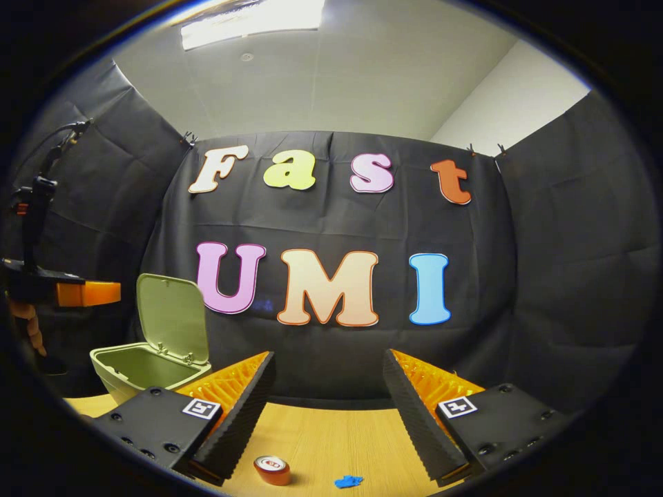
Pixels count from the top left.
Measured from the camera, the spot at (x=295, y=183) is 96.1 cm away.
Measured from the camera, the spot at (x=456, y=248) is 82.5 cm away.
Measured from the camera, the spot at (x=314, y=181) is 96.1 cm away.
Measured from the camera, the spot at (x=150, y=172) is 80.1 cm away.
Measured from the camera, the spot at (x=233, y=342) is 78.5 cm away.
